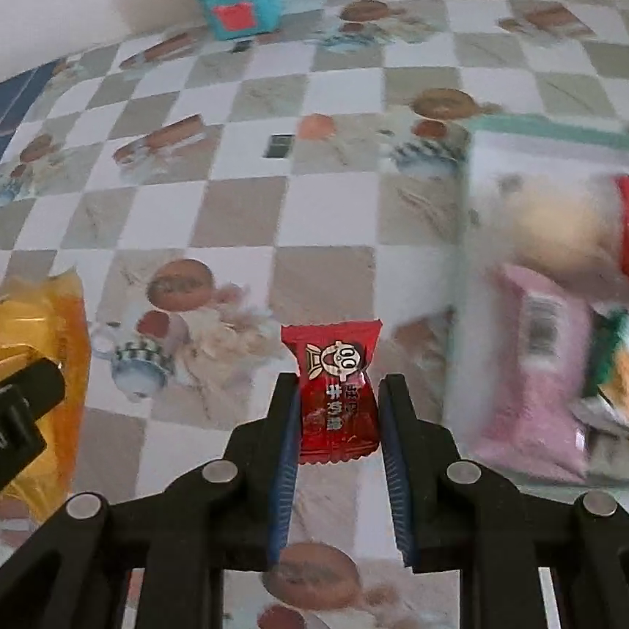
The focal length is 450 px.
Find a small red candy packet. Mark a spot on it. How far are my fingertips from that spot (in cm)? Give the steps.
Where the fingertips would meet: pixel (338, 391), depth ≈ 12.9 cm
Small red candy packet: pixel (341, 427), depth ≈ 11.0 cm
Ahead = object depth − fingertip depth = 11.0 − 12.9 = -1.9 cm
Right of the fingertips ≈ 0.1 cm
Down from the fingertips ≈ 0.4 cm
Total distance = √(ahead² + right² + down²) = √((-1.9)² + 0.1² + 0.4²) = 1.9 cm
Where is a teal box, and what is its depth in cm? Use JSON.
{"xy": [239, 0], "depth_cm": 38.7}
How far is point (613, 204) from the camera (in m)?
0.27
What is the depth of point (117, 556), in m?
0.06
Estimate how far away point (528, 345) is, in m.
0.20
